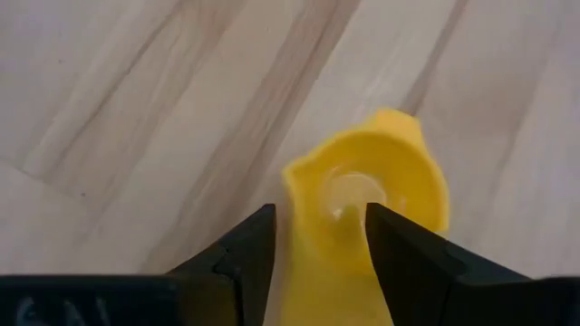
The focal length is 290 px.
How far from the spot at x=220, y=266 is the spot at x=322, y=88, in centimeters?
Around 9.6 cm
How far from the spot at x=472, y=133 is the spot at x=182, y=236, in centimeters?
Around 13.5 cm
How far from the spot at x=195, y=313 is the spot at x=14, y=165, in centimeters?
Around 12.6 cm
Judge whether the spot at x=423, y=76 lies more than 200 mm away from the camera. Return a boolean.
False
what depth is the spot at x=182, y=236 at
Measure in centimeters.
Around 11.5 cm
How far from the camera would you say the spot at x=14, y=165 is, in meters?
Around 0.115 m
